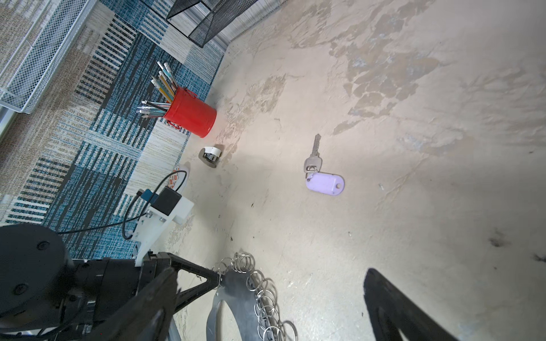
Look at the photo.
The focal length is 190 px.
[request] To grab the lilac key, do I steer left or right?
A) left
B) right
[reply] B
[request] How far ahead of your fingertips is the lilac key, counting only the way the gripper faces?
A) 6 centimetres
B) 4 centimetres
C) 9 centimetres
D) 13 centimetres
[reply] D
